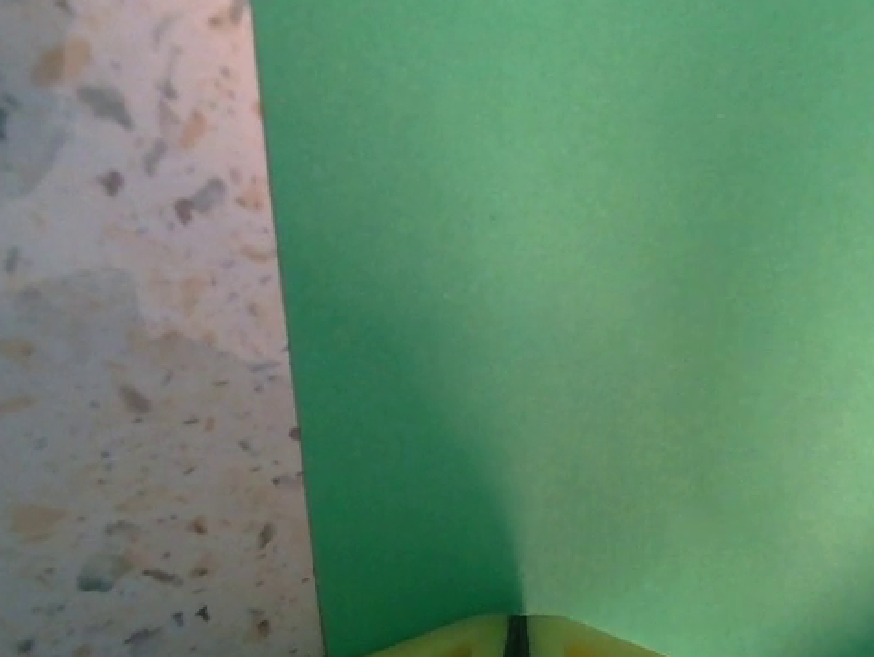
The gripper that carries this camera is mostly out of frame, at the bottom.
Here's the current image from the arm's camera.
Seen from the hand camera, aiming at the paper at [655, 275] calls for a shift up.
